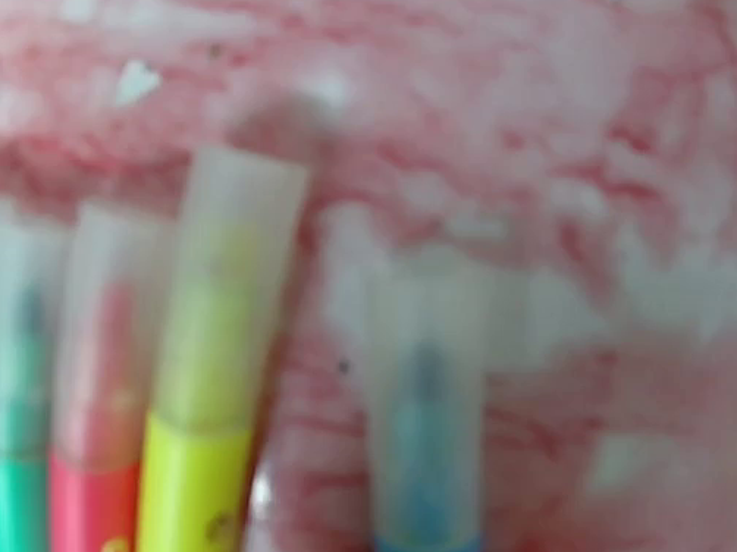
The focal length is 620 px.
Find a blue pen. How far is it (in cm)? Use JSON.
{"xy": [425, 316], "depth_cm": 8.0}
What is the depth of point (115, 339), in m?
0.08
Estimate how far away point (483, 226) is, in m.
0.08
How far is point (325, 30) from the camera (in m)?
0.07
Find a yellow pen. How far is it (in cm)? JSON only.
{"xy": [241, 210], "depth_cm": 7.8}
